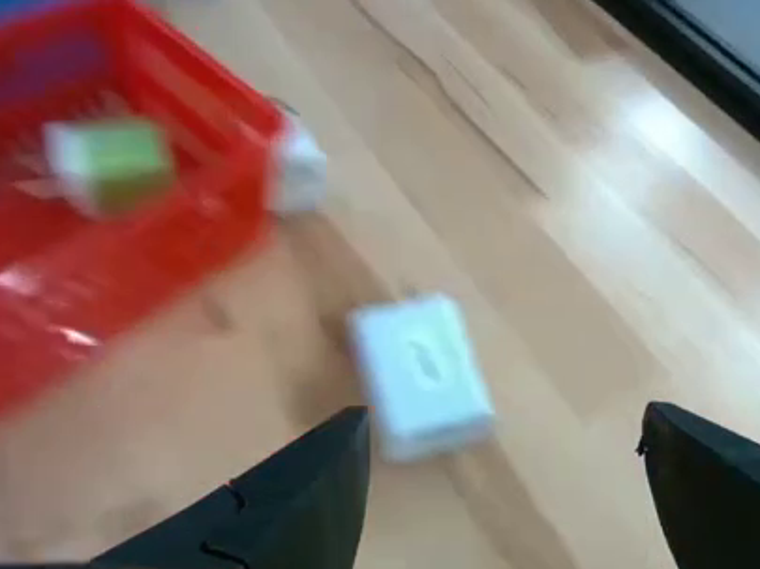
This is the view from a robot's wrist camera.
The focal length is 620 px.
<question>Would the red tray at (8,282) have to shift to the right or to the left to be centred horizontally in the shot?</question>
<answer>right</answer>
<question>Does the white plug block at (425,387) have a width above 2 cm? (yes/no)</question>
<answer>yes</answer>
<question>Left or right: which way does the red tray at (8,282) travel to reach the white plug block at (425,387) in this shot?</question>
<answer>right</answer>
